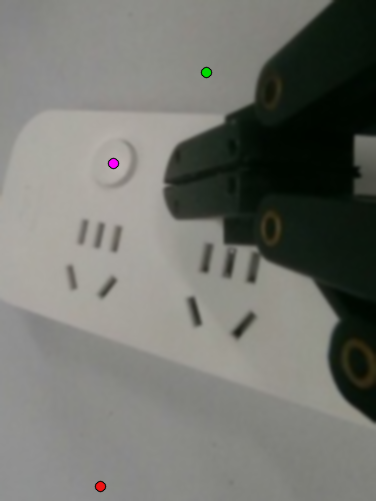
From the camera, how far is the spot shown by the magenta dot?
Approx. 12.6 cm

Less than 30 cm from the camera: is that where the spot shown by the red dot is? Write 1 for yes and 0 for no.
1

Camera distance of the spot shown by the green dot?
Approx. 15.2 cm

